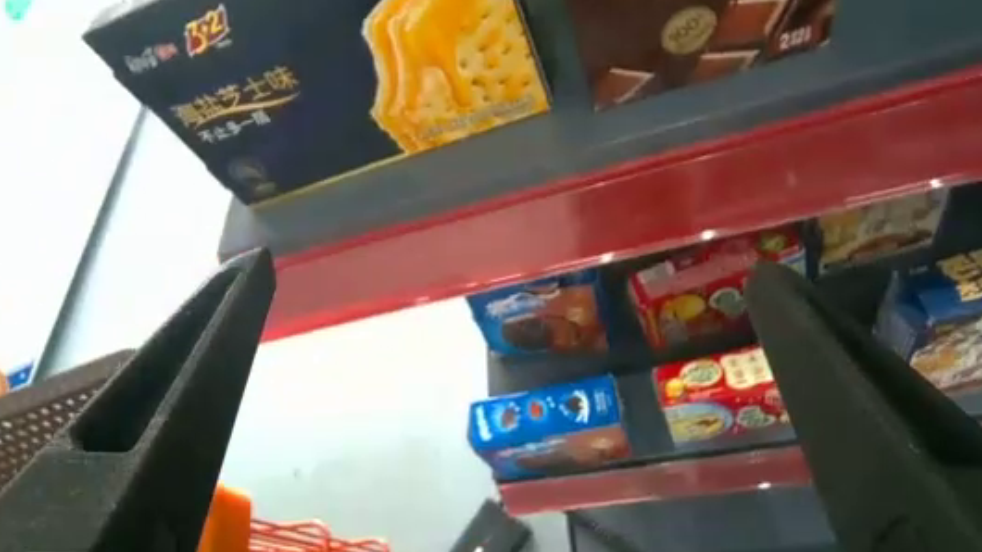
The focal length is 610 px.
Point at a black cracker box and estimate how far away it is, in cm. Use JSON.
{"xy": [332, 71], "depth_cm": 24.8}
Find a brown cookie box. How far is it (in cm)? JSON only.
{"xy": [705, 13], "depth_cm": 21.6}
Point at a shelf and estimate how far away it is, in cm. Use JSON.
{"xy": [647, 189], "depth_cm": 24.4}
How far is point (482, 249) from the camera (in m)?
0.27
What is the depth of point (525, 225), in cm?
26.1
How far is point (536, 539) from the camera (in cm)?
111.1
